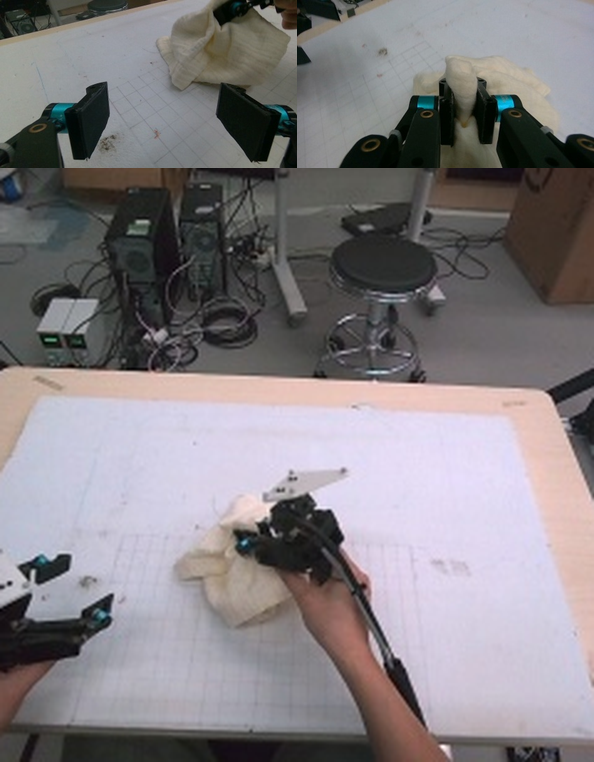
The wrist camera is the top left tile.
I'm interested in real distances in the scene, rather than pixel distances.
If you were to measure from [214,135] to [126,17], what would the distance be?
1.323 feet

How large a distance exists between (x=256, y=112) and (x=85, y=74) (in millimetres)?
238

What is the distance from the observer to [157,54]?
296 mm

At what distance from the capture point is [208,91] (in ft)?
0.720

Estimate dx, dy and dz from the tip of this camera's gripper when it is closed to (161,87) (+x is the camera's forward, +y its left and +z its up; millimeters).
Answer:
(114, -10, 1)

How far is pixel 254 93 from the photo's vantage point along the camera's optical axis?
0.708ft

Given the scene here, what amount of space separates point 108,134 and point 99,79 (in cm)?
10.2

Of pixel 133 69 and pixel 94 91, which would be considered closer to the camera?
pixel 94 91

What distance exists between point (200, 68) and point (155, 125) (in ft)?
0.359

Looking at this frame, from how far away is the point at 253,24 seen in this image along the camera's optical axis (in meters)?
0.206

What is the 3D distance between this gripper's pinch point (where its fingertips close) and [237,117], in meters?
0.050

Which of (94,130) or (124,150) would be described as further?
(124,150)

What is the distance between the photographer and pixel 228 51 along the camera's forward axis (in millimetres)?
212

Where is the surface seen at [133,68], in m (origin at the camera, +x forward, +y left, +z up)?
(0.263, 0.025, 0.026)

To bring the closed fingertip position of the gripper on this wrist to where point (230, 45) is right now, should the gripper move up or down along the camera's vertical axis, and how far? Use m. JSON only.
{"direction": "up", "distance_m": 0.059}

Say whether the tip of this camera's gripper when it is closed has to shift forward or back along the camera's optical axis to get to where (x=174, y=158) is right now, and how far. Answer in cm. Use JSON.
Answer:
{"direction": "forward", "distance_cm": 3.6}

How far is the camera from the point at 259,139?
6.7 centimetres

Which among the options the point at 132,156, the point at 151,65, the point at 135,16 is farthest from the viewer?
the point at 135,16

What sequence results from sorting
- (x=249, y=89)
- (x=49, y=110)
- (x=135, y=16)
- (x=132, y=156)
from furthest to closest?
(x=135, y=16) > (x=249, y=89) > (x=132, y=156) > (x=49, y=110)

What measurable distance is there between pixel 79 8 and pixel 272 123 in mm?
2002

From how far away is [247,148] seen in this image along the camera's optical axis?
0.245 feet

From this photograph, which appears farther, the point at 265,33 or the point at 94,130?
the point at 265,33

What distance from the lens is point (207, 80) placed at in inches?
8.80

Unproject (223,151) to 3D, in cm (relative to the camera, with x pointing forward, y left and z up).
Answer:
(15.4, -7.7, -7.0)

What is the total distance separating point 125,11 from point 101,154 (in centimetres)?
45.8

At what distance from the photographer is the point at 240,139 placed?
0.080 metres

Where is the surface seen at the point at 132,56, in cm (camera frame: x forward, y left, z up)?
(29.1, 2.9, 5.2)
